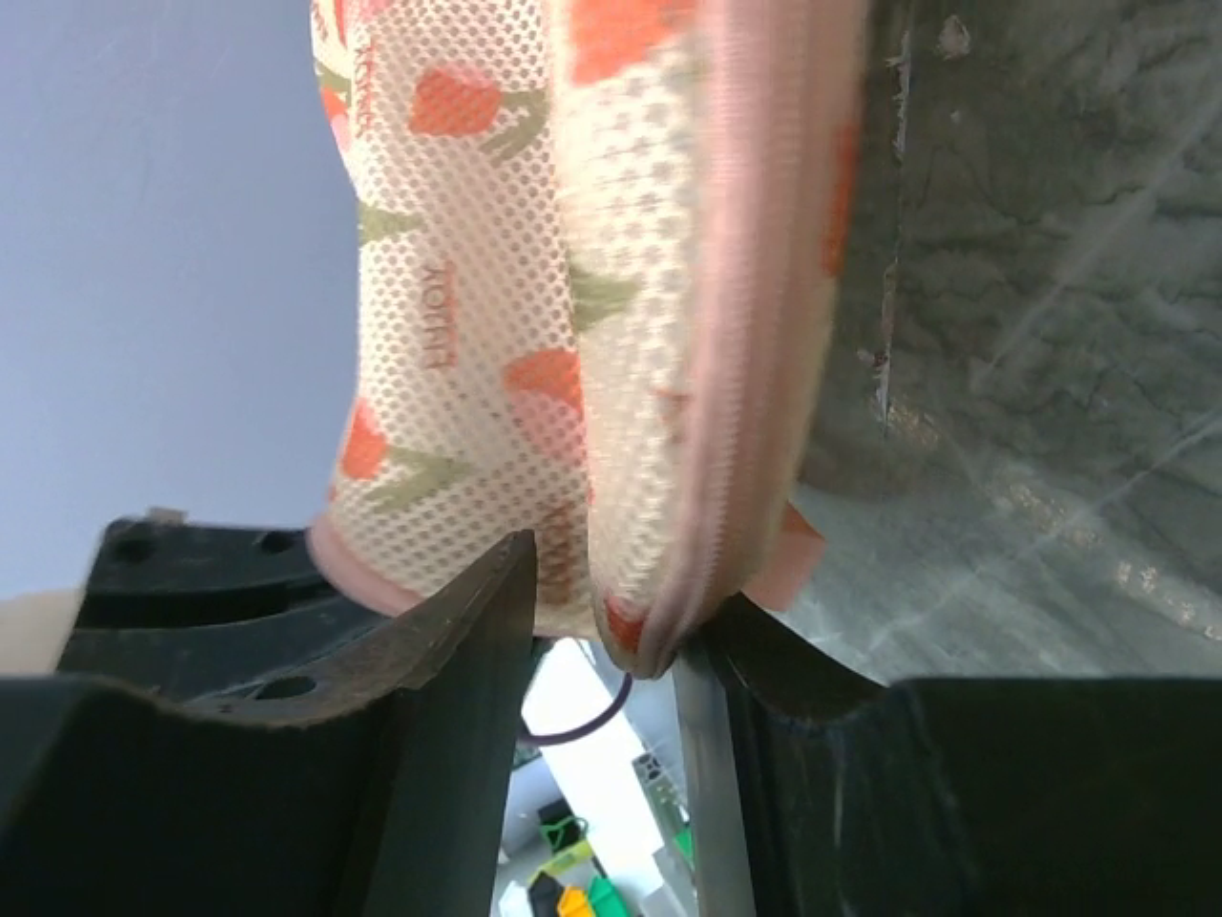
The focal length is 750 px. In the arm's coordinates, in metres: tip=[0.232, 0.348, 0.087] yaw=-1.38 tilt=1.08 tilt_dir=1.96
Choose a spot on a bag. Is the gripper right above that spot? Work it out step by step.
Bag: pixel (604, 186)
Where the gripper would land: (885, 403)
Offset right in the picture ≈ -0.012 m
Offset up in the picture ≈ 0.076 m
Picture right, in the arm's axes = (cos(yaw), sin(yaw)) = (cos(-1.38), sin(-1.38)) = (0.190, -0.982)
Picture up, in the arm's axes = (-sin(yaw), cos(yaw)) = (0.982, 0.190)
Move = offset right × picture right + offset up × picture up = -0.012 × (0.190, -0.982) + 0.076 × (0.982, 0.190) = (0.072, 0.026) m
Goal = tip + move = (0.232, 0.348) + (0.072, 0.026) = (0.304, 0.374) m
Distance to move = √(0.072² + 0.026²) = 0.077 m
Lined up (within 0.02 m)? 0.077 ≥ 0.02, so no
